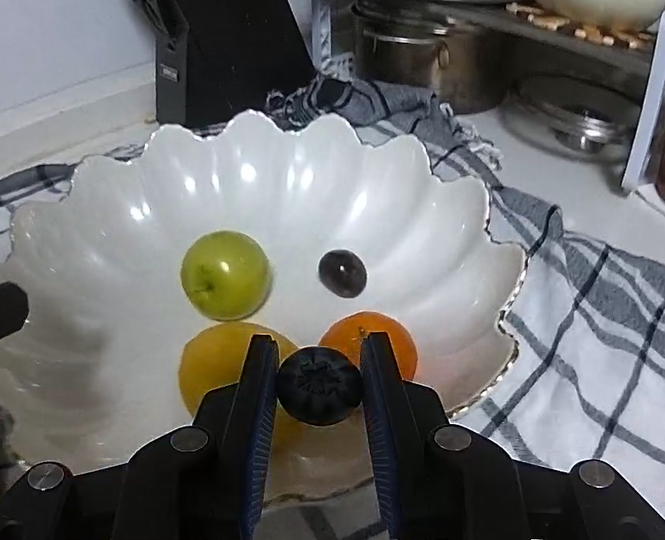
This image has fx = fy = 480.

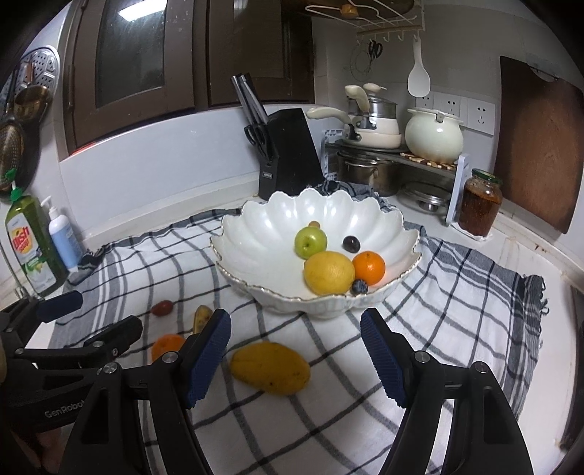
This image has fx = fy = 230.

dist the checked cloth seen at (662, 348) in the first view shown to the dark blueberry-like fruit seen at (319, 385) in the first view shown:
9.7 inches
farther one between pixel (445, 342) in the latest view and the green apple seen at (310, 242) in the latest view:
the green apple seen at (310, 242) in the latest view
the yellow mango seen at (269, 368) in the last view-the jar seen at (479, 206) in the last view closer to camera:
the yellow mango
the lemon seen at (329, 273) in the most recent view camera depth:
9.7 inches
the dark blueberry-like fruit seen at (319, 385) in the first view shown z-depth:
4.4 inches
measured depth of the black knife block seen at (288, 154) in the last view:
19.4 inches
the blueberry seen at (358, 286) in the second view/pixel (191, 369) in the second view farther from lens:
the blueberry seen at (358, 286) in the second view
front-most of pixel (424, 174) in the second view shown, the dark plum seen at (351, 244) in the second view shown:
the dark plum seen at (351, 244) in the second view shown
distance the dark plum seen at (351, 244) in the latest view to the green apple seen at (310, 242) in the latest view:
2.8 inches
